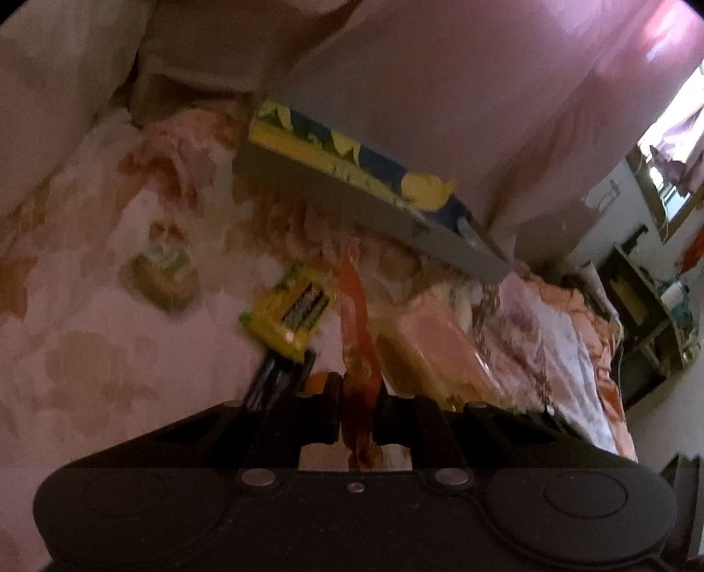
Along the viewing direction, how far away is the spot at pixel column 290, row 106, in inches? 17.2
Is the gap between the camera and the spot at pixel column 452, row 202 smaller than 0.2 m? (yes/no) no
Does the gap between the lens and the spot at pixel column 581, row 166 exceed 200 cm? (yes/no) no
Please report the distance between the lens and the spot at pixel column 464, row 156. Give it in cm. 60.2
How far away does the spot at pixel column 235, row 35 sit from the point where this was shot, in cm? 28.3
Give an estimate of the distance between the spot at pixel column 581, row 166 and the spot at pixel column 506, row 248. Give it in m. 0.308
